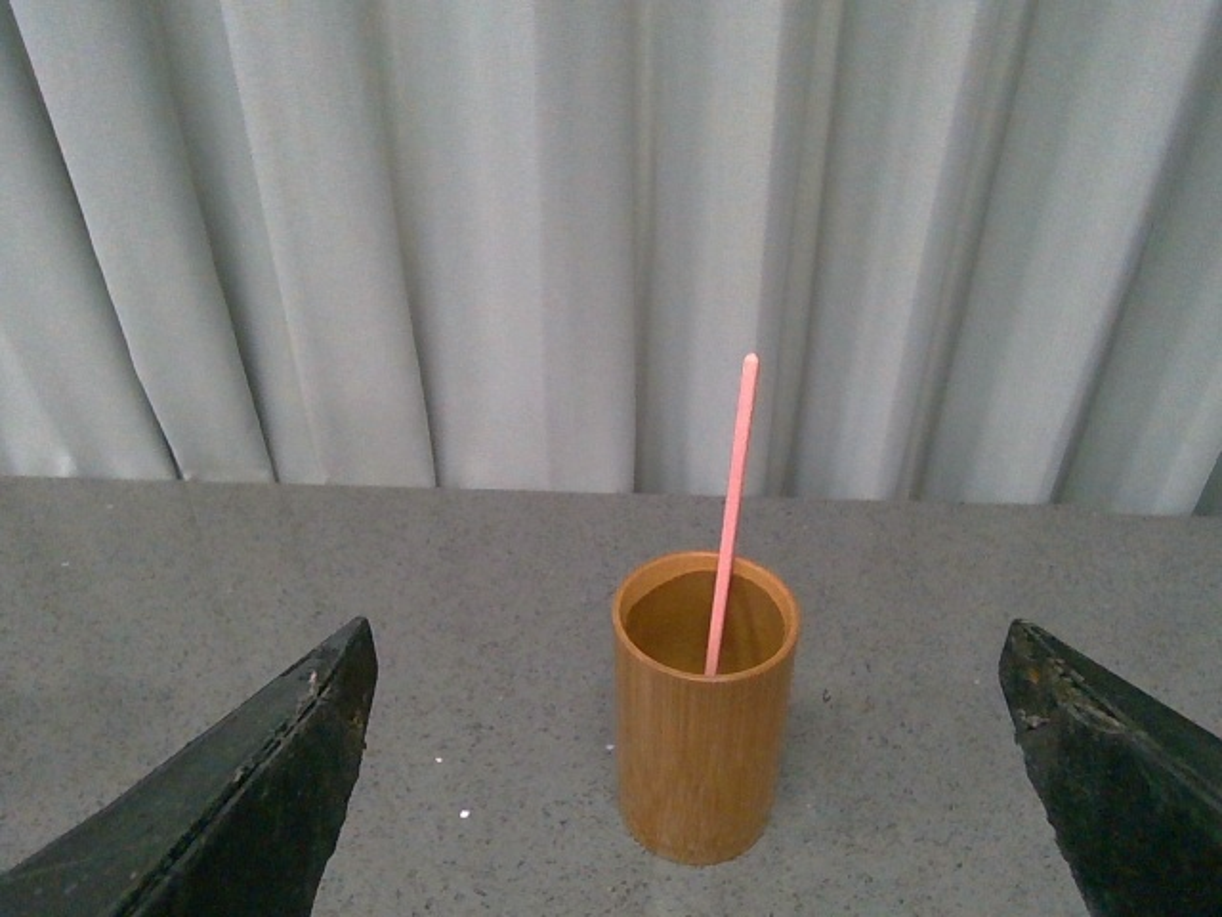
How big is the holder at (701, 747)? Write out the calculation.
Physical size: about 14.9 cm
Edge pixels: (706, 553), (706, 864)
Size in the image = 864 - 553 = 311 px
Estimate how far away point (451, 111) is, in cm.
51.8
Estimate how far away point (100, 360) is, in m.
0.60
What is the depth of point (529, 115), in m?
0.49
